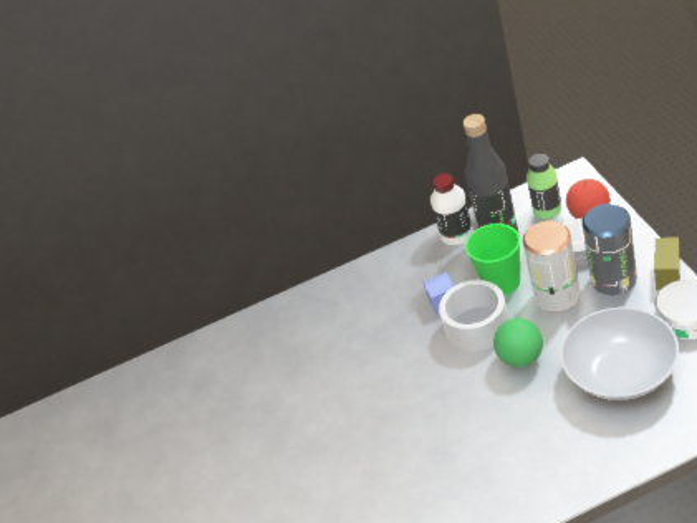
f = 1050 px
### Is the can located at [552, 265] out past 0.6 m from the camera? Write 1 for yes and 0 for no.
1

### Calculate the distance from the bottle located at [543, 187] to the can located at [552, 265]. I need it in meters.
0.21

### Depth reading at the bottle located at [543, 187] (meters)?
1.58

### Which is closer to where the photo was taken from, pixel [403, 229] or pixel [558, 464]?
pixel [558, 464]

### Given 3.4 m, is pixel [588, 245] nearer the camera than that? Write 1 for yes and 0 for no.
1

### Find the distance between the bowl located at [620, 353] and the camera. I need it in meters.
1.39

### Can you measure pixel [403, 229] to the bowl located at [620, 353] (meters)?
0.73

